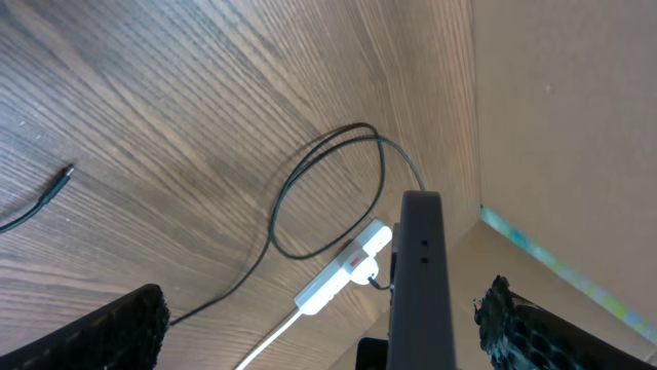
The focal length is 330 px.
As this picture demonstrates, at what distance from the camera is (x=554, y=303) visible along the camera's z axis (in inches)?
29.83

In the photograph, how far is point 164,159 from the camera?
0.306 metres

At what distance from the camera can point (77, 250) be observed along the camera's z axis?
30.4 cm

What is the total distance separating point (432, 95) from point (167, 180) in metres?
0.370

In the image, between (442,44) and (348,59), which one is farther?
(442,44)

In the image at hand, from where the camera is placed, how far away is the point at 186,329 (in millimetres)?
455

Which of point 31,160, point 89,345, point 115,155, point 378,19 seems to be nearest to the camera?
point 89,345

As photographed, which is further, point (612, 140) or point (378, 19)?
point (612, 140)

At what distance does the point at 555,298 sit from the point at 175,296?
806mm

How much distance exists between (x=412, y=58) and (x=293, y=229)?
0.277 metres

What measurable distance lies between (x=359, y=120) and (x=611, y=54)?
27.3 cm

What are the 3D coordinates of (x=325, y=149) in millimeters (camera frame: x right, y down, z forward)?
(-5, -45, 419)

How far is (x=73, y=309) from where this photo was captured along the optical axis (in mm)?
337

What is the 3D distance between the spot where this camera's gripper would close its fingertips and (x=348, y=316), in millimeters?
707

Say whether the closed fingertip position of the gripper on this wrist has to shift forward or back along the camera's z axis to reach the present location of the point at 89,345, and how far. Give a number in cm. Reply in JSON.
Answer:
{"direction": "back", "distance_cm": 2.9}

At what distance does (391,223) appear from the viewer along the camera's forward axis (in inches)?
24.76

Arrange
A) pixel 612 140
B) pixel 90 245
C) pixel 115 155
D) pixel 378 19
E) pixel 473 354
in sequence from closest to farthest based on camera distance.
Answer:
pixel 115 155 → pixel 90 245 → pixel 378 19 → pixel 612 140 → pixel 473 354

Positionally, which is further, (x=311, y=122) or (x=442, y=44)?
(x=442, y=44)

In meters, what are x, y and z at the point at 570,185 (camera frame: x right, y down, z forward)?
(0.395, 0.000, 0.543)

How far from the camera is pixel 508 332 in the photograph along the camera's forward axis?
0.085 meters

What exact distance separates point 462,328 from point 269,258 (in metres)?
0.578

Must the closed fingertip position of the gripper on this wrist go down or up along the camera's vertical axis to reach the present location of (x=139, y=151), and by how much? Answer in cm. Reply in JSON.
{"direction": "up", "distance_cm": 6.3}

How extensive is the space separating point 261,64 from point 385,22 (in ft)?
0.498

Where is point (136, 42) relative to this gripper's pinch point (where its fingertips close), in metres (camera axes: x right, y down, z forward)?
(-0.142, -0.139, 0.148)

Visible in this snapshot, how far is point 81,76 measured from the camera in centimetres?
23.6

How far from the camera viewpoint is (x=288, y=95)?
0.345m

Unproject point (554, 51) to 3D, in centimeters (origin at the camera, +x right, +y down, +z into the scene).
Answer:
(26.5, -15.7, 38.9)
